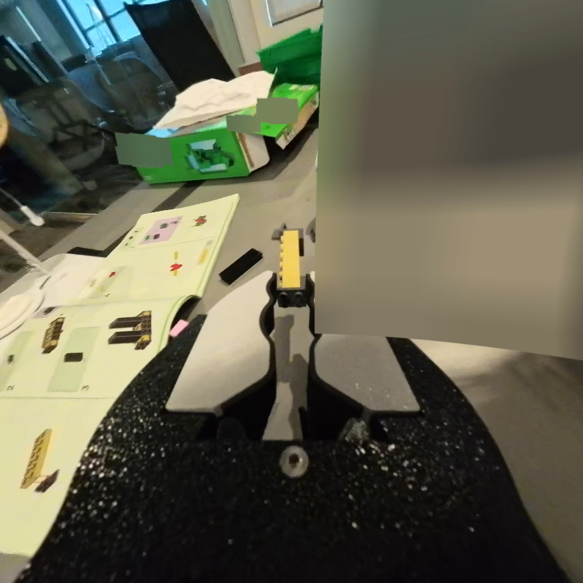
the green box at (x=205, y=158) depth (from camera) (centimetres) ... 42.0
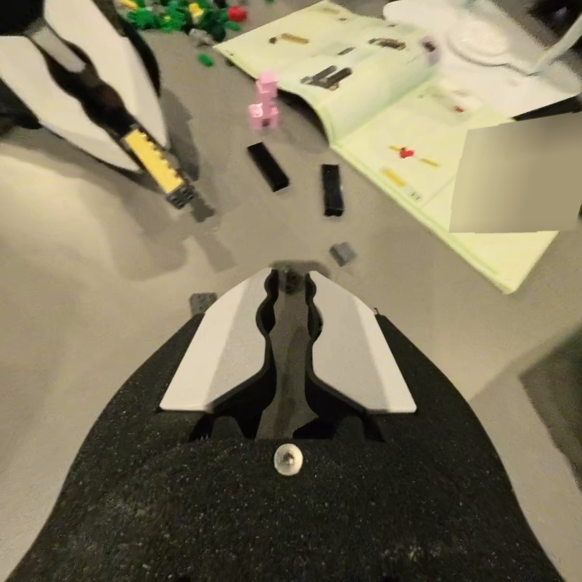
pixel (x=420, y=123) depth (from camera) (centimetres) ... 25.0
